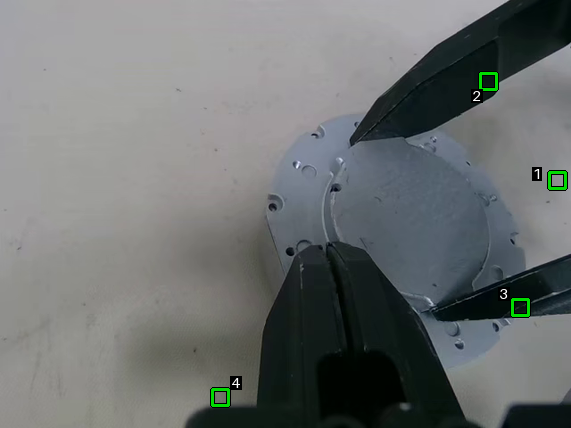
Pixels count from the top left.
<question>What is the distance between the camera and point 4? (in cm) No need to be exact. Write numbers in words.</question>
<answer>Eleven centimetres.</answer>
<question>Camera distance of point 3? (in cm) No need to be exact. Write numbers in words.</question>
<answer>Nine centimetres.</answer>
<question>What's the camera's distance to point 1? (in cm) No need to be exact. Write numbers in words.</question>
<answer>Nineteen centimetres.</answer>
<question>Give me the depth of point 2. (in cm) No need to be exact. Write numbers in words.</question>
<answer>Eleven centimetres.</answer>
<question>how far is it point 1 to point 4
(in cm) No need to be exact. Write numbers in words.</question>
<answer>Twenty centimetres.</answer>
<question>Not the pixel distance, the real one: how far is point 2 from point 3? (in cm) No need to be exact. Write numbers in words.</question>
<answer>Seven centimetres.</answer>
